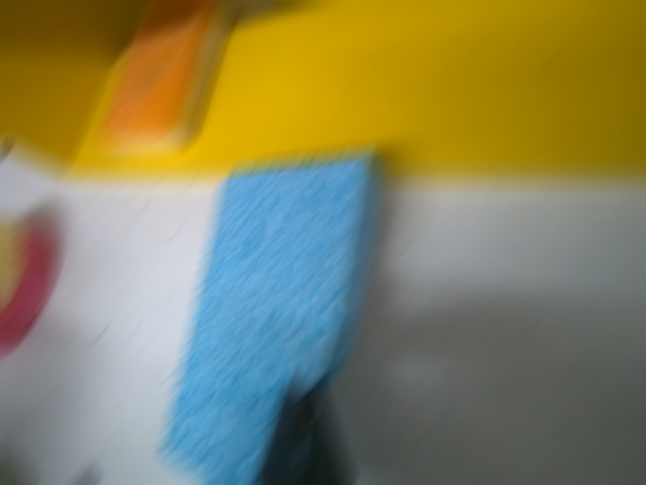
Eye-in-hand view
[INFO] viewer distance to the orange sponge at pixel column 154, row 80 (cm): 17
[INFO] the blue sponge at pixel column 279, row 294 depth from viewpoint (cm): 10
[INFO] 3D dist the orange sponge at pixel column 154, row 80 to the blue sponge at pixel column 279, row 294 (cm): 16
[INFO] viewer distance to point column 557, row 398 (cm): 10
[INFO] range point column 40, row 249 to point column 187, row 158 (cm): 15
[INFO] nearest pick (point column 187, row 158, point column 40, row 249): point column 187, row 158
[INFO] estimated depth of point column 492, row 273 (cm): 11
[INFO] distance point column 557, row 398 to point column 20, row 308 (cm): 31
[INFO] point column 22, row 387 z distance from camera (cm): 17
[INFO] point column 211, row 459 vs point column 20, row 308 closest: point column 211, row 459
